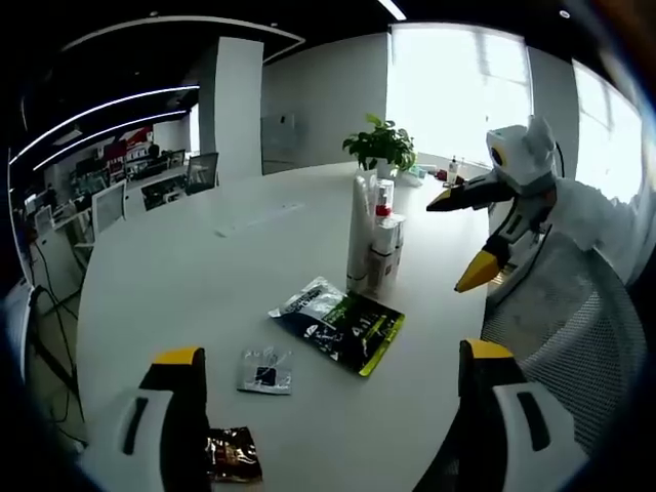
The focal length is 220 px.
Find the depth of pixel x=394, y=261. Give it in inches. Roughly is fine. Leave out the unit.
12

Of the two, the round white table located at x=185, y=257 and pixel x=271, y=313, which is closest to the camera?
pixel x=271, y=313

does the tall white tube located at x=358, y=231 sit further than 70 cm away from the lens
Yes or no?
No

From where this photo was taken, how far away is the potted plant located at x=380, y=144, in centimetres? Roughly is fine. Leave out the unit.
98

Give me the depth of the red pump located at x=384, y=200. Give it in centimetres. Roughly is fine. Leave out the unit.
31

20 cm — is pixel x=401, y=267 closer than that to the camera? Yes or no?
No

